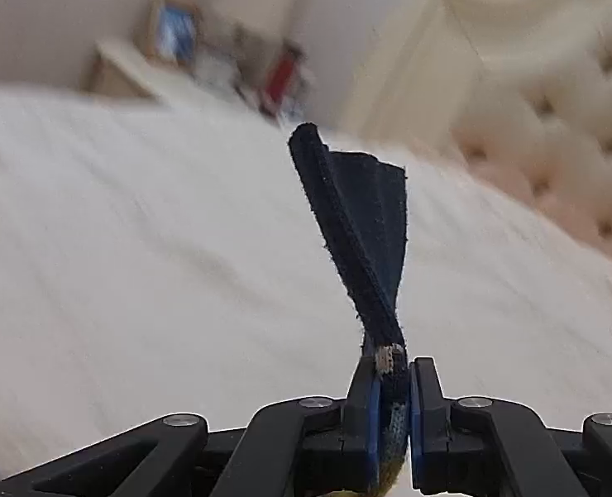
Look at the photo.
Estimate depth: the spot at (566,1).
[A] 20.3 inches
[B] 43.7 inches
[C] 29.8 inches
B
What distance separates the spot at (485,385) from the camera?
[A] 23.0 inches
[B] 14.6 inches
A
Which of these two is further from the camera: the spot at (456,127), the spot at (231,200)?
[A] the spot at (456,127)
[B] the spot at (231,200)
A
Estimate the distance from the camera to the spot at (108,427).
[A] 37.5 inches
[B] 26.6 inches
[C] 18.8 inches
[D] 13.3 inches
D
depth check: the spot at (590,33) beyond the spot at (247,36)?
[A] Yes
[B] No
B
Any idea how far the spot at (247,36) is from the spot at (590,33)?
[A] 82.1 inches
[B] 31.5 inches
[C] 50.8 inches
B
